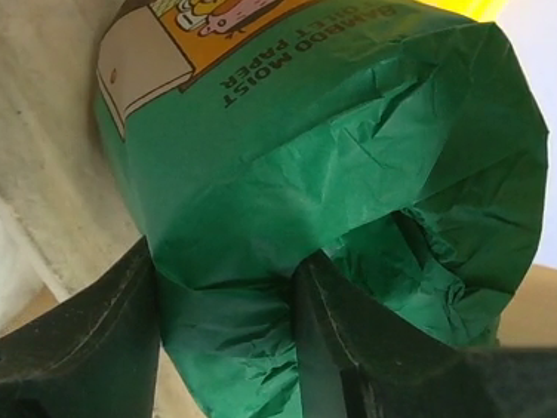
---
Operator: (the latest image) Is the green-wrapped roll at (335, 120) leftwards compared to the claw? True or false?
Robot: False
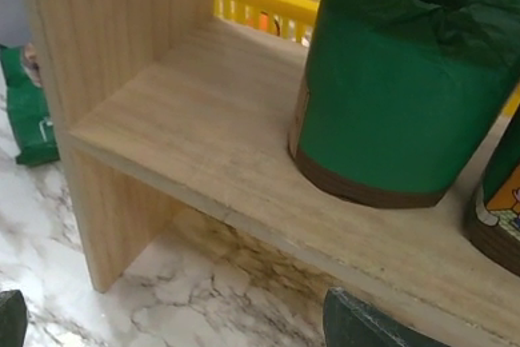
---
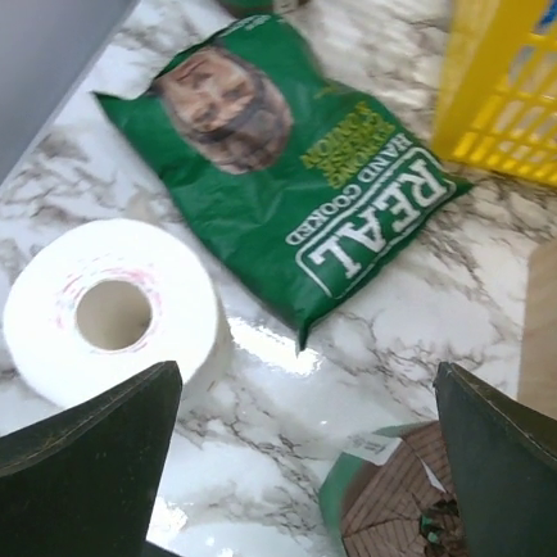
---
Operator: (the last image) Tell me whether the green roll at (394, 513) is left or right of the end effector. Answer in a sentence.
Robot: Relative to the end effector, the green roll at (394, 513) falls on the right.
